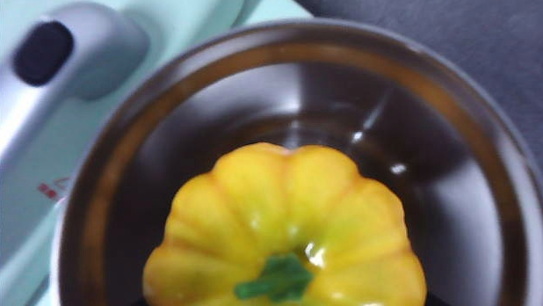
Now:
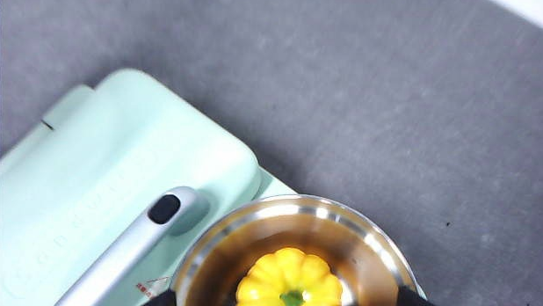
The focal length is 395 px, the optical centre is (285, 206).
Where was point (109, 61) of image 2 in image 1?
out of view
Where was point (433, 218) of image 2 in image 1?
[523, 58]
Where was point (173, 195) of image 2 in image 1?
[59, 24]
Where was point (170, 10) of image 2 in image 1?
out of view
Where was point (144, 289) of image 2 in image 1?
[53, 194]
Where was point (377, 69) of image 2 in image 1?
out of view
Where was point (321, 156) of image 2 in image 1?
out of view
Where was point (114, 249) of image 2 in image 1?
out of view
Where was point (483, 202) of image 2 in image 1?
out of view
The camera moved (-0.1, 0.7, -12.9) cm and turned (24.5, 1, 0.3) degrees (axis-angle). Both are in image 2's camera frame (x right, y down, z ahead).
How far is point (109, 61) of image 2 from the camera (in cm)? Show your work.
Match in image 1: out of view, so can't triangulate
Depth ≈ 46.3 cm
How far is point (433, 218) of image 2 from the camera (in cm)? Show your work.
Match in image 1: (523, 58)
Lens distortion: small
Without the rotation = (523, 58) rotated by (-24.5, -1, -0.3) degrees = (499, 233)
Shift in x = 499 − 433 = 66 px
Pixels from centre = 499 − 285 = 214 px
Depth = (focal length × move right − pixels from centre × move ahead) / shift = (395 × (-0.1) − 214 × (-12.9)) / 66 = (-39.5 − (-2760.6)) / 66 = 2721.1 / 66 = 41.2 cm
